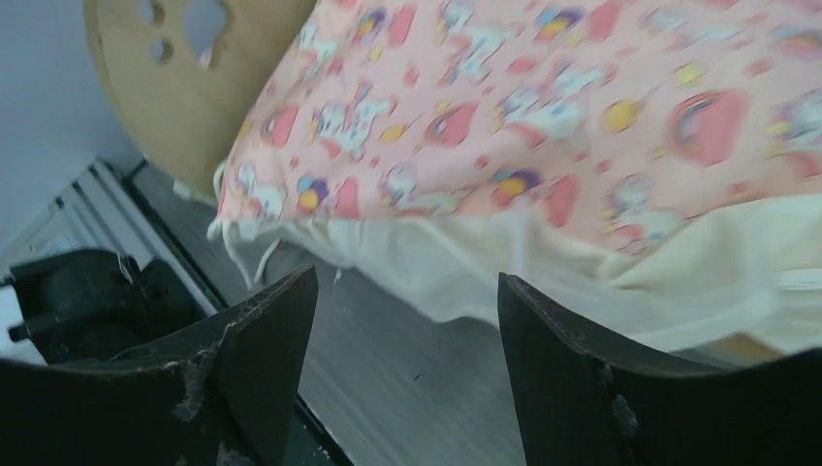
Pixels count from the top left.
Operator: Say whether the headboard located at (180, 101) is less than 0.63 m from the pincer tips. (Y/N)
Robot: Y
